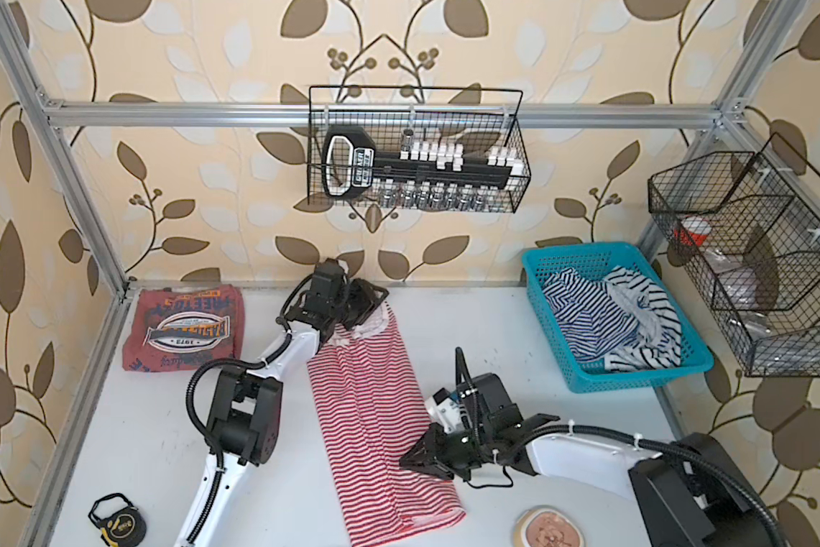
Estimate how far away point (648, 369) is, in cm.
102.7
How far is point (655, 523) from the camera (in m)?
0.489
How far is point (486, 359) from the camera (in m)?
1.100
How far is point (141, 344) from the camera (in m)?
1.074
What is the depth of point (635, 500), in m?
0.502
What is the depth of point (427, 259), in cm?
120.6
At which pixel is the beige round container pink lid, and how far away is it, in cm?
(550, 541), 83.5 cm
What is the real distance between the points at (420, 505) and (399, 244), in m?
0.573
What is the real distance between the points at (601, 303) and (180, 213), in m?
0.916
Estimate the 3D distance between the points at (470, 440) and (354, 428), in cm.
25.3
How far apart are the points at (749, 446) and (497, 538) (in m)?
0.458
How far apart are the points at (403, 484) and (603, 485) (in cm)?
40.1
